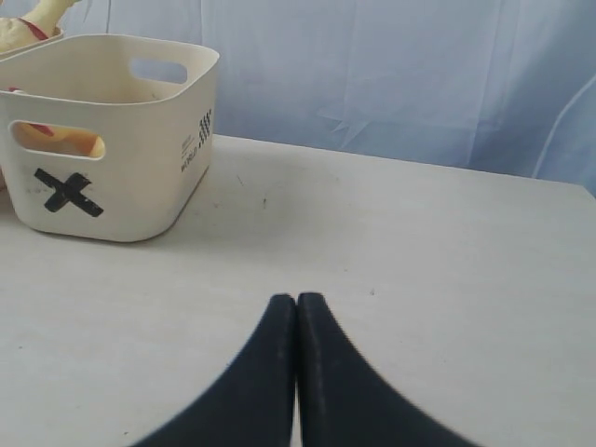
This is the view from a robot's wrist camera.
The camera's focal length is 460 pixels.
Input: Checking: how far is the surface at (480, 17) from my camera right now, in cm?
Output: 66.3 cm from the camera.
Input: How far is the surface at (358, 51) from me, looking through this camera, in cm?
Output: 72.2 cm, roughly.
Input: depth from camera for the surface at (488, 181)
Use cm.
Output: 64.9 cm or so.
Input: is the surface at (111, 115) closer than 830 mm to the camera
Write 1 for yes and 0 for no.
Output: 1
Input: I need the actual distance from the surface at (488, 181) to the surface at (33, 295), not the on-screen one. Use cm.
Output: It's about 56.5 cm.
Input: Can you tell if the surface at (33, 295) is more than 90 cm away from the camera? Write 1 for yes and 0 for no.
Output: 0
